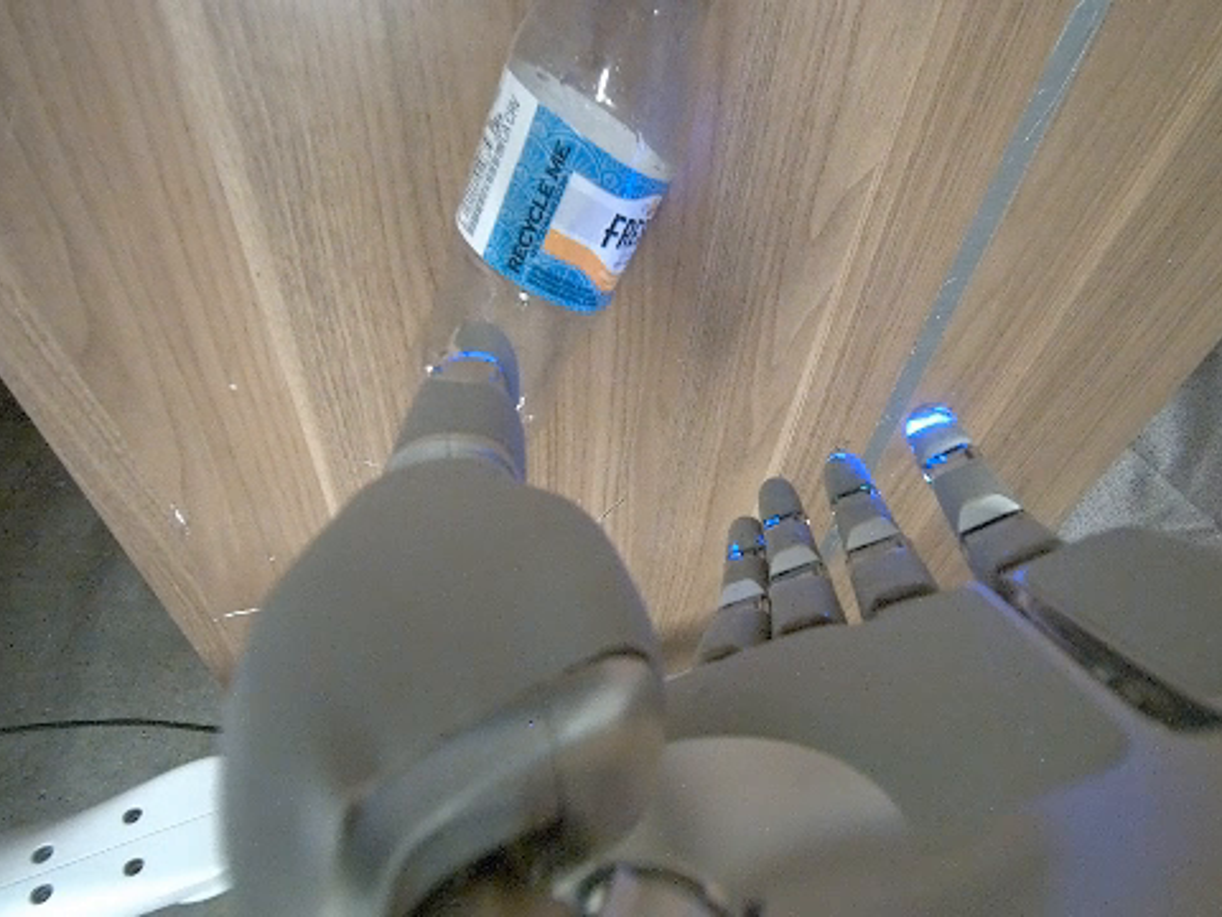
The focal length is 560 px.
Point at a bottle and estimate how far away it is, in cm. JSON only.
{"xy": [586, 118], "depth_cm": 17.9}
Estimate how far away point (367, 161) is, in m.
0.22
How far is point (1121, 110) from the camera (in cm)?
28.5
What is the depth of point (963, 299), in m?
0.34
